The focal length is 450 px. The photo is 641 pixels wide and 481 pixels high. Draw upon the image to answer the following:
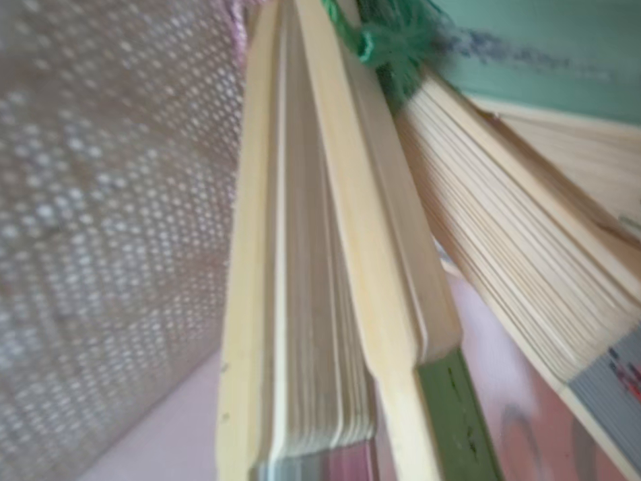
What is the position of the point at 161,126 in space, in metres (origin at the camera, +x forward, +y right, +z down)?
(0.115, -0.034, -0.024)

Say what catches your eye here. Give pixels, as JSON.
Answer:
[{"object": "green-paper folding fan", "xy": [464, 438]}]

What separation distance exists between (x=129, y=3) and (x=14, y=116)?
0.029 metres

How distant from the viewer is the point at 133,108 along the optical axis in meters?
0.109

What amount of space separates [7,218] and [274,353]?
52 mm

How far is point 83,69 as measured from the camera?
0.100m

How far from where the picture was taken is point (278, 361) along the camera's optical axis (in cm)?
9.8

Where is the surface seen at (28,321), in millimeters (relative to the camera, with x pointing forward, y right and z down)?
(110, -57, 16)

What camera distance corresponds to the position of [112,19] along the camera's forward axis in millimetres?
101

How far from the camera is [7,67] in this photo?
91 millimetres

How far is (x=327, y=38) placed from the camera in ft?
0.309

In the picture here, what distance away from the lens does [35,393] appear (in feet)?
0.394

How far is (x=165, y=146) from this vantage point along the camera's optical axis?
0.383 ft
